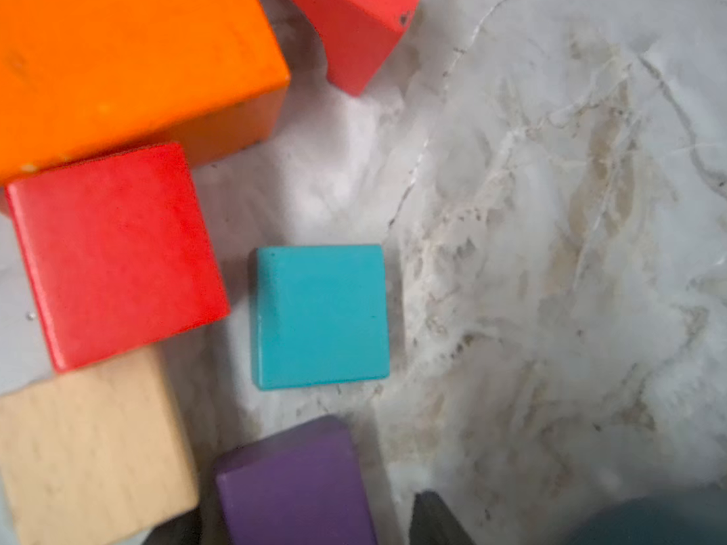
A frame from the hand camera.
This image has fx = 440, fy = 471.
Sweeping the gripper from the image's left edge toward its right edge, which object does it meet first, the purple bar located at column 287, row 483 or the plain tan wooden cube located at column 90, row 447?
The plain tan wooden cube.

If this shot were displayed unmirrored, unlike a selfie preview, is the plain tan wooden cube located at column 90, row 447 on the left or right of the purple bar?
Left.

